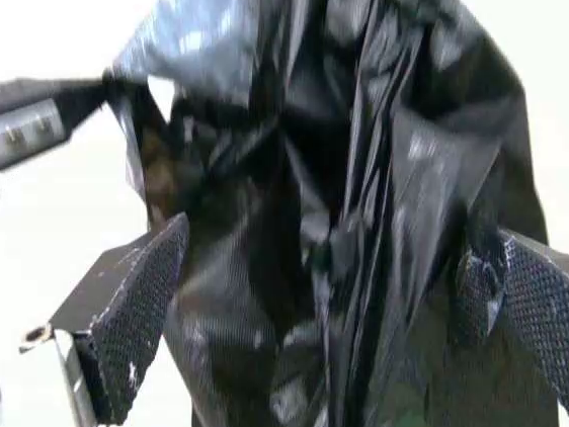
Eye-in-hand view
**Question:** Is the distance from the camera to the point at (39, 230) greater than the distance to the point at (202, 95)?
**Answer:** Yes.

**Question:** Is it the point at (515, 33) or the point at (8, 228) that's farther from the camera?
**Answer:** The point at (8, 228).

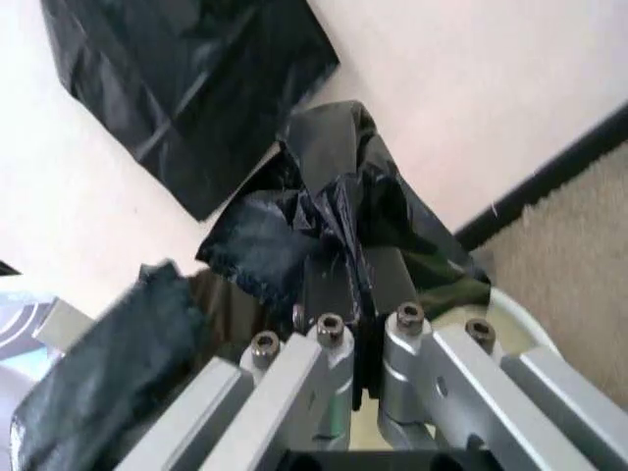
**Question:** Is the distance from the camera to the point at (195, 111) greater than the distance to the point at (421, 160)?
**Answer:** No.

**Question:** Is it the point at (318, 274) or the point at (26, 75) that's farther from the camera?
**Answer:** The point at (26, 75).

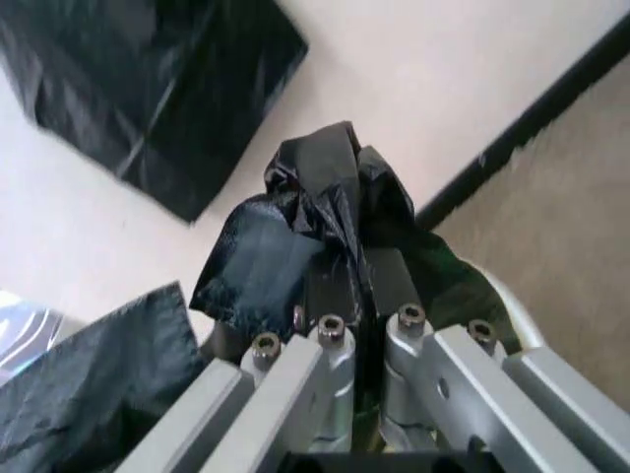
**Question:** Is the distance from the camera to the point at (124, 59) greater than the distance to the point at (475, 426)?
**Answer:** Yes.

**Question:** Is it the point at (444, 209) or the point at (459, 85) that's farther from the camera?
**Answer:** The point at (444, 209).

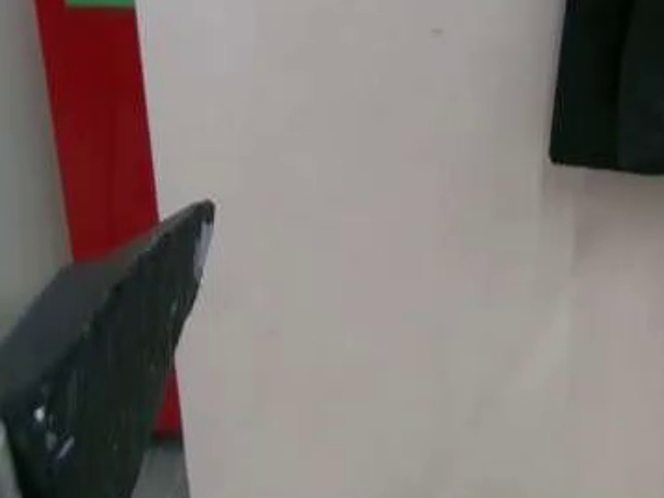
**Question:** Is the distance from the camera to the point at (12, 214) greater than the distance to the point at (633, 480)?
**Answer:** Yes.

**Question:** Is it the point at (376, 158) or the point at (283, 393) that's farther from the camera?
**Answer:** The point at (283, 393).

